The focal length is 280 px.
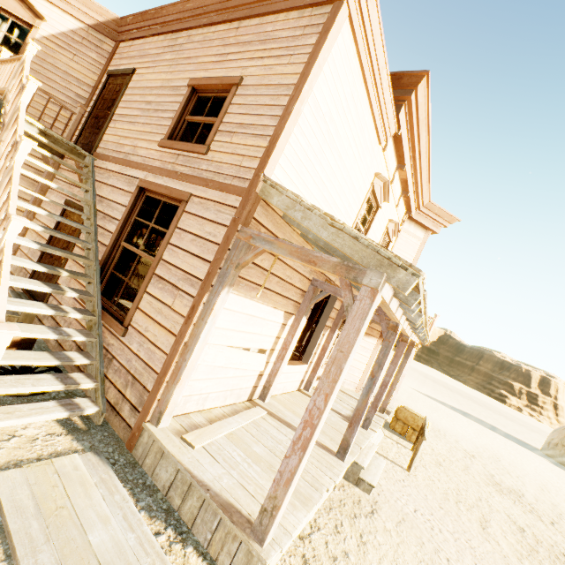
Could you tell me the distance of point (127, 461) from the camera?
3447 mm

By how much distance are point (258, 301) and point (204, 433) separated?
2.04m

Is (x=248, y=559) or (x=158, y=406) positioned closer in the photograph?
(x=248, y=559)

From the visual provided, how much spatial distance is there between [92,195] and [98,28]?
4.87 meters

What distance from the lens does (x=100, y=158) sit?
19.5 ft

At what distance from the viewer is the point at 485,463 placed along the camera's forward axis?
10.7 metres

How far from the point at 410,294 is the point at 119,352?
4.11 meters

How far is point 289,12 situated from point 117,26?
5384 mm

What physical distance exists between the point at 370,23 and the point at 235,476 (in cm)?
659

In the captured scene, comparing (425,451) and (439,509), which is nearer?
(439,509)

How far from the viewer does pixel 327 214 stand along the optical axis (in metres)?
3.15

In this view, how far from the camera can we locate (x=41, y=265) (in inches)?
163

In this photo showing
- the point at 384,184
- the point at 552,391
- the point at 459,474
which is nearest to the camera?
the point at 384,184

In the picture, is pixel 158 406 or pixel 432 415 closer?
pixel 158 406

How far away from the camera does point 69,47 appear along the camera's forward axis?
22.5 ft

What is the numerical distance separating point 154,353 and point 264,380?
8.80 ft

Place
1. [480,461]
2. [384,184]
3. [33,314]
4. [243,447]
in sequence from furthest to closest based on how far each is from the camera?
[480,461] > [384,184] > [33,314] > [243,447]

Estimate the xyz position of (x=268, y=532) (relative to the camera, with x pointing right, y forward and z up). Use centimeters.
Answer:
(-13, 262, -232)

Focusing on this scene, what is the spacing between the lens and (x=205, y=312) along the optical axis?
368 cm

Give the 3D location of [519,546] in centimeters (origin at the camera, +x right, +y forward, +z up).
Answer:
(480, 572, -536)

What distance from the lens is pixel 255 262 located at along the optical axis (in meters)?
4.27

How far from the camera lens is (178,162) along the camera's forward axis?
4672 millimetres

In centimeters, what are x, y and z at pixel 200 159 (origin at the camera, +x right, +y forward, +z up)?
(-128, 443, 193)
